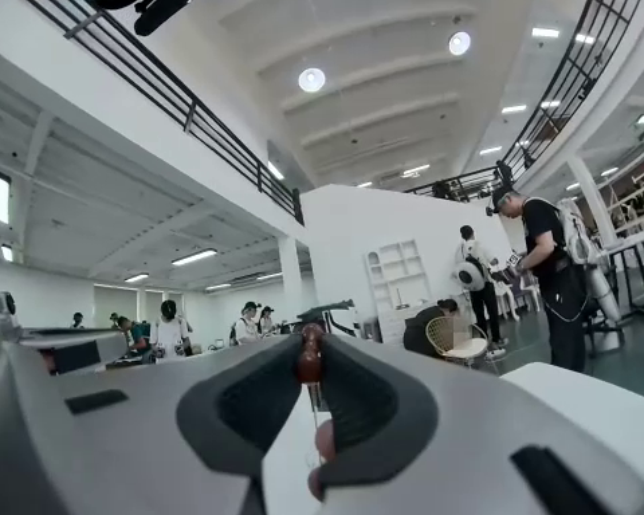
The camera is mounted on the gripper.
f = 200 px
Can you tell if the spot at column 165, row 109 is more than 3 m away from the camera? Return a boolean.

false

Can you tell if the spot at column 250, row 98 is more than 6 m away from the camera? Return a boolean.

false

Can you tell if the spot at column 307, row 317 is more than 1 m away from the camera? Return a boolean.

true

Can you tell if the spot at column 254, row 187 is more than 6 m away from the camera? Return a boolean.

false

